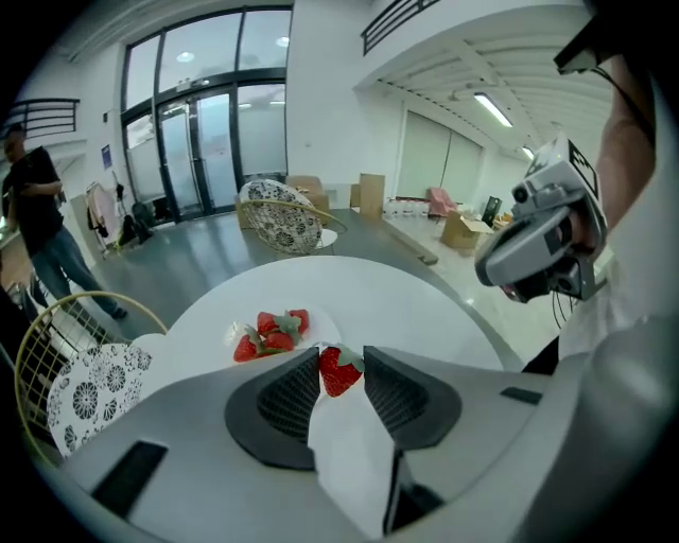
| the plate @ (316, 321) depth from viewpoint | 21.0 centimeters |
| the red strawberry @ (337, 370) ↔ the plate @ (316, 321) distance | 11.1 centimeters |
| estimated depth of pixel (319, 336) | 19.2 centimeters |
| depth order pixel (232, 322) vs the red strawberry @ (337, 370) - farther | pixel (232, 322) |
| sensor-to-pixel (299, 158) distance | 251.5 centimeters |
| pixel (360, 175) range from camera | 299.4 centimeters |
